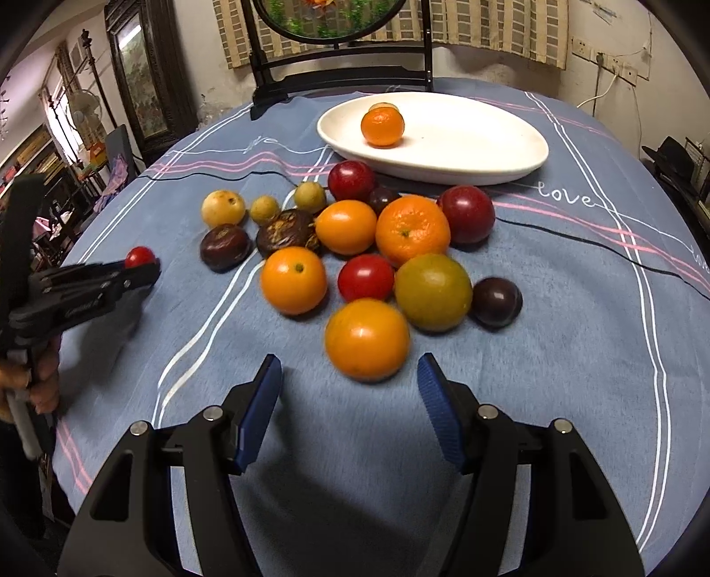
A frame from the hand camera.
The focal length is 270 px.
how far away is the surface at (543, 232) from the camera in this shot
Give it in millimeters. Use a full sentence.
The surface at (543, 232) lies at roughly 166mm from the camera.

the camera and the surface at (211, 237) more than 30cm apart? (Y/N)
N

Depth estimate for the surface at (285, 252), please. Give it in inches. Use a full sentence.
The surface at (285, 252) sits 5.5in from the camera.

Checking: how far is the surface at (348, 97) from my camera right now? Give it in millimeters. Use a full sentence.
The distance between the lens and the surface at (348, 97) is 417mm.

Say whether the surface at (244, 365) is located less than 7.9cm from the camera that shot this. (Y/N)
N

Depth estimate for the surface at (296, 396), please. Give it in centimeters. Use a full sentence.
Relative to the camera, the surface at (296, 396) sits at a depth of 12.3cm.

